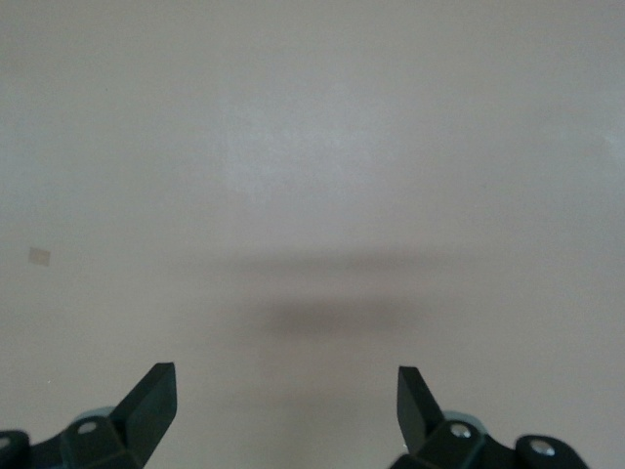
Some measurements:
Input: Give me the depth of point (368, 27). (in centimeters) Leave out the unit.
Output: 51.7
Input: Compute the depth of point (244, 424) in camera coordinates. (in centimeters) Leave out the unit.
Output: 58.0
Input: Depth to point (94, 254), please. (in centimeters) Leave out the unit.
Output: 54.8
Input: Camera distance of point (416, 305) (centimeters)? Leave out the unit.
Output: 56.1
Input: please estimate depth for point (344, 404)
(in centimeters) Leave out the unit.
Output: 57.7
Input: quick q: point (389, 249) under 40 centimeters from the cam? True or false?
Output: False
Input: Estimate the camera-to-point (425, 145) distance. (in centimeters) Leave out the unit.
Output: 53.5
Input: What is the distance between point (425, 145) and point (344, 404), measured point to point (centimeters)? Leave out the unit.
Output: 40.5
